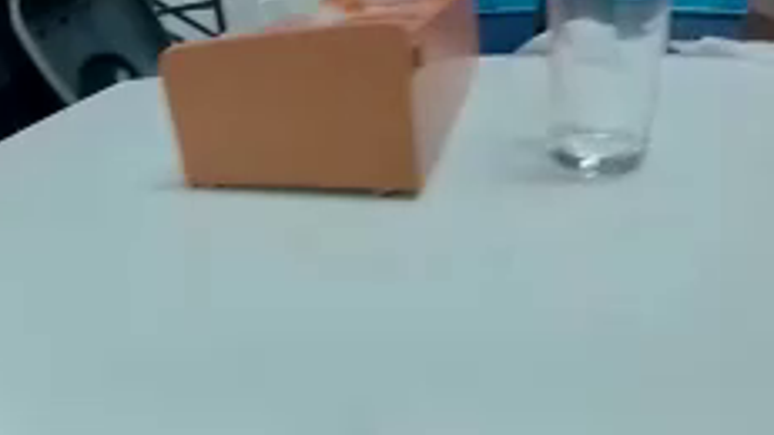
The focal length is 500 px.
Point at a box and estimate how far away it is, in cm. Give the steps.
Pixel: (343, 98)
Opposite edges: (315, 17), (339, 190)
Apparent size = √((339 − 315)² + (190 − 17)²) = 175 px
Physical size ≈ 8.4 cm
Depth = focal length × physical size ÷ apparent size = 500 × 8.4 ÷ 175 = 24.0 cm
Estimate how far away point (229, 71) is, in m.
0.249
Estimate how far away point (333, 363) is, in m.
0.160
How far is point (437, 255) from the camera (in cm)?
20.1
